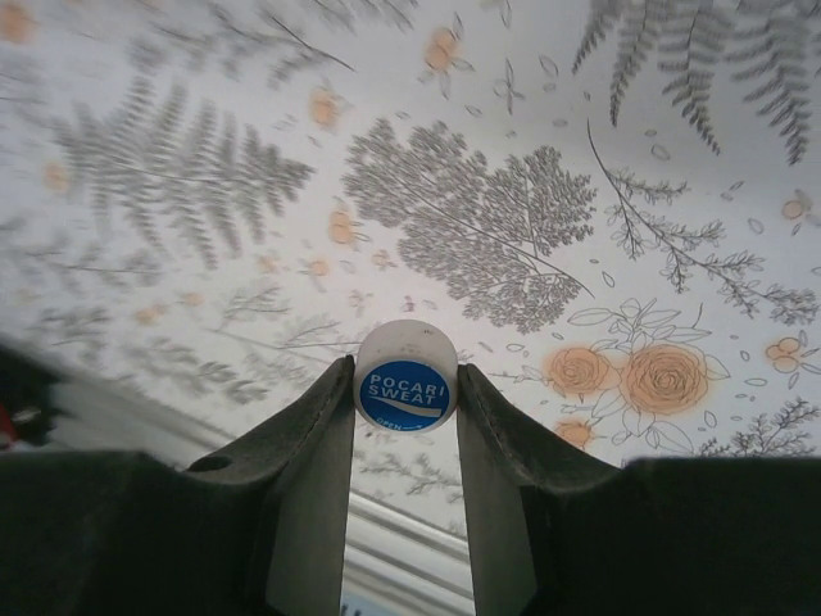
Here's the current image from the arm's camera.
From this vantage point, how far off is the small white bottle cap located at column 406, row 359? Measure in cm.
Around 12.8 cm.
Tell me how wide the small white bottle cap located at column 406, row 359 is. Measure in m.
Just about 0.026 m.
